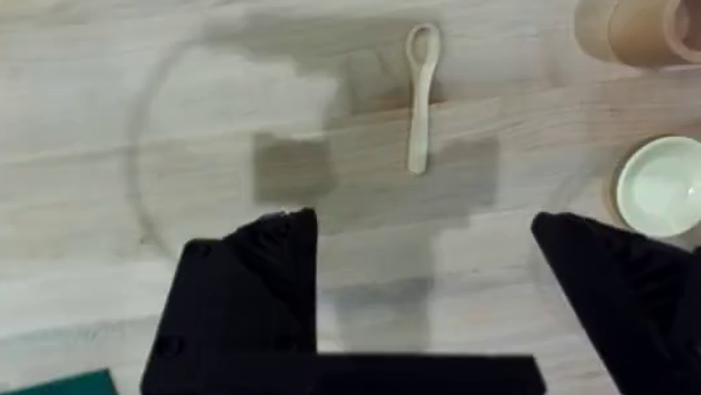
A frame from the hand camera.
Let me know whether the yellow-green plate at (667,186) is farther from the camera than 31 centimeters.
Yes
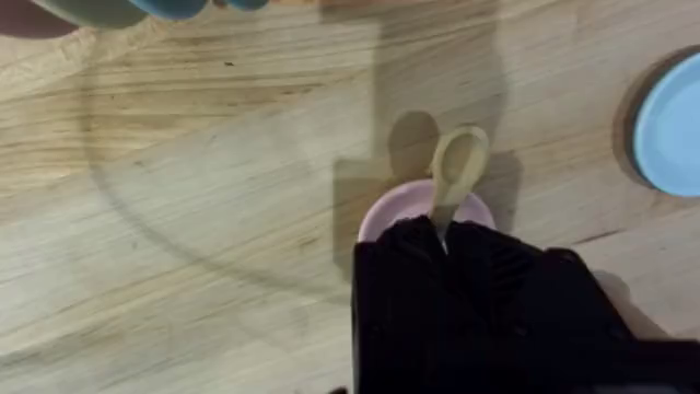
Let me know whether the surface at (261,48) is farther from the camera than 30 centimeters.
No
